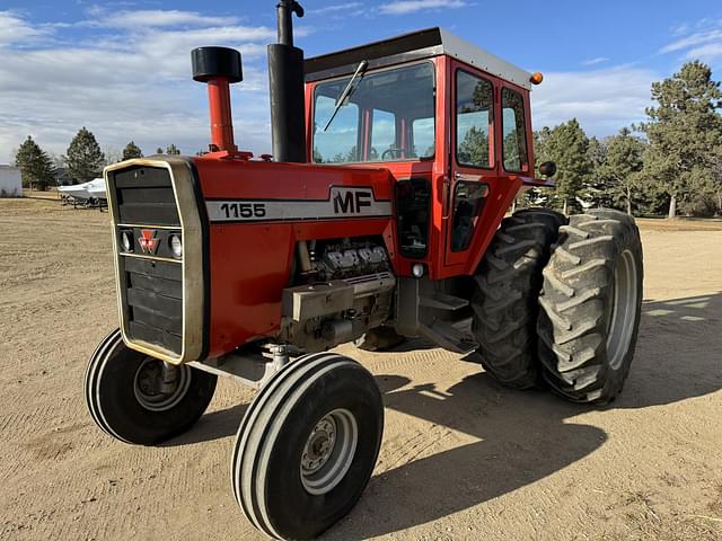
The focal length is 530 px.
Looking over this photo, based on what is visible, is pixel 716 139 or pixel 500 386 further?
pixel 716 139

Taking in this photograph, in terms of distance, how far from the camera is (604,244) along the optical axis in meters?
3.74

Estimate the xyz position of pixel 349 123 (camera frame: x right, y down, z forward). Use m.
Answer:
(-0.09, -1.14, 4.09)

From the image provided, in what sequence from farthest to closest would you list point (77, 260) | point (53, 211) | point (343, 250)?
point (53, 211), point (77, 260), point (343, 250)

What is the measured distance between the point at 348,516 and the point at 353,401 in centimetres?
61

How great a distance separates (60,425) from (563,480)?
3329 mm

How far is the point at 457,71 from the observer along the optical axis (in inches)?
143

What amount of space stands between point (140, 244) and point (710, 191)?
108ft

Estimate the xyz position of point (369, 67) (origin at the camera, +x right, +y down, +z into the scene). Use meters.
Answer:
(0.06, -1.46, 3.81)

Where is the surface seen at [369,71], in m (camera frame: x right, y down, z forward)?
(0.06, -1.45, 3.85)

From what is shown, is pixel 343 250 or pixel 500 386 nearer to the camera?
pixel 343 250

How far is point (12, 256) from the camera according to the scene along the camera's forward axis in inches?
451

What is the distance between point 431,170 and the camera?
3.61 m

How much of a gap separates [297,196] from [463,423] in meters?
2.01

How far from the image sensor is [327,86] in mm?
4125

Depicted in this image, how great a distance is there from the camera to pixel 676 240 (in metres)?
16.9

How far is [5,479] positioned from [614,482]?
351 centimetres

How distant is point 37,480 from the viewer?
305cm

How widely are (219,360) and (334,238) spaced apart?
102 centimetres

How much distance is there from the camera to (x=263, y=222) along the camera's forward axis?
9.36ft

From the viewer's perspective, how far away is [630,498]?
289cm

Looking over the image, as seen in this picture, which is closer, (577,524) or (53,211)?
(577,524)

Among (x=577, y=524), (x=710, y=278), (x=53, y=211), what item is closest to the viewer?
(x=577, y=524)
